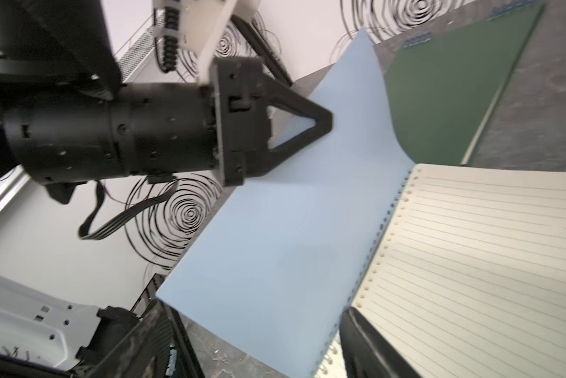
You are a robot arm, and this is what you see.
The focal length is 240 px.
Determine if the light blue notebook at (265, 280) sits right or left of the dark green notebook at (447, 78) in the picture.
left

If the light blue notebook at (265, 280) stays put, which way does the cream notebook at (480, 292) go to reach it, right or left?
left

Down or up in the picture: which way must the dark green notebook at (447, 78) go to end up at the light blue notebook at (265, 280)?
down

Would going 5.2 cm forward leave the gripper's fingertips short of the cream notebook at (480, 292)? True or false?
true

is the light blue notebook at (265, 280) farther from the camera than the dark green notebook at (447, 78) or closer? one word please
closer

